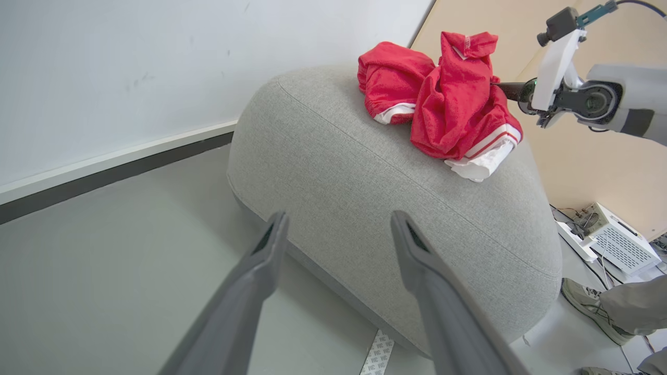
Kindly provide the distance between the grey seat at (365,171) and the red clothing at (447,99). Report lengths in cm. Roughly is fine.
=> 13 cm.
Distance of the small white cloth at (477,165) from the lens, in cm? Roughly is fine.
=> 32 cm.
nearer the camera? the point at (510,73) or the grey seat at (365,171)
=> The grey seat at (365,171).
Which of the red clothing at (447,99) and the point at (588,282) is at the greater distance from the camera?
=> The point at (588,282).
What's the range from the camera to the point at (607,242), in cm? Roughly is fine.
=> 114 cm.
Tell me whether the point at (343,333) is closer to the camera than the point at (491,87). Yes or no?
=> No.
